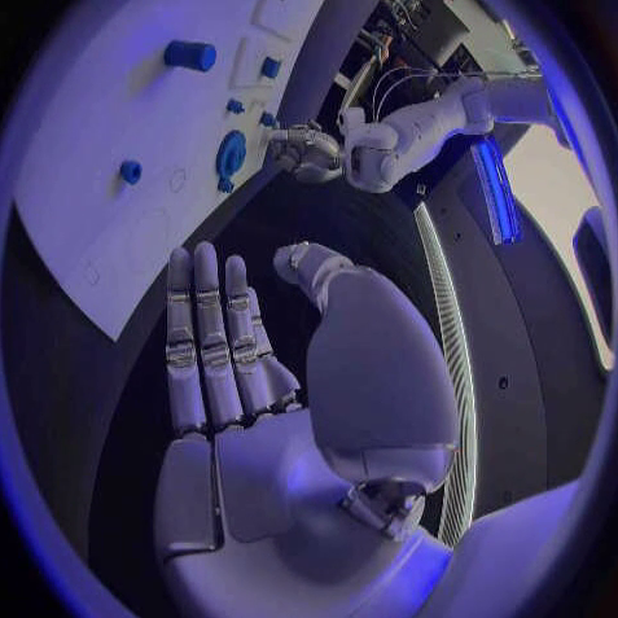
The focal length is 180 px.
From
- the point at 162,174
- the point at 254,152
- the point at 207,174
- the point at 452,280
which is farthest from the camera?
the point at 452,280

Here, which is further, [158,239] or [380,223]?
[380,223]

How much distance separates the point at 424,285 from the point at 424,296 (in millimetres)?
130

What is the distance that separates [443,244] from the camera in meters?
1.52

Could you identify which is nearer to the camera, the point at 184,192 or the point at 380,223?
the point at 184,192

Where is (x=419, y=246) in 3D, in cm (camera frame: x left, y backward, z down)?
(-129.6, -176.8, -58.5)

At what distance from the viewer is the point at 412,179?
2075mm

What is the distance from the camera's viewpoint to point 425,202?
2.07 metres

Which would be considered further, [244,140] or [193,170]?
[244,140]

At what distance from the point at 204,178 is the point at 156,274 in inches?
4.59

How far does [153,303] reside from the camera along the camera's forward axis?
18.9 centimetres

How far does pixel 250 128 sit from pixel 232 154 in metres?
0.07

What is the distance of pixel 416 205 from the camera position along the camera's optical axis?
223.6 cm

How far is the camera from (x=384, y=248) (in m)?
1.33

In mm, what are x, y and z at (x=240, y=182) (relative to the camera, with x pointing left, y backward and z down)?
(131, -287, -198)

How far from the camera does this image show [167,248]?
6.68 inches

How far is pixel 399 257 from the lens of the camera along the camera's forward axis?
141.0 centimetres

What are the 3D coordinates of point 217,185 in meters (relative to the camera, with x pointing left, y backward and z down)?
(0.139, -0.218, -0.151)

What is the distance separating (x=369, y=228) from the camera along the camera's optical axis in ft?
4.40

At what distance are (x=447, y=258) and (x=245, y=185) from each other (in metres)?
1.88

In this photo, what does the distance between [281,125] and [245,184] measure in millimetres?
146

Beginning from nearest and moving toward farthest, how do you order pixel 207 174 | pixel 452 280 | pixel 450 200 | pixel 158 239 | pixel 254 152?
pixel 158 239
pixel 207 174
pixel 254 152
pixel 452 280
pixel 450 200

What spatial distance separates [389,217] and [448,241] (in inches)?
27.34
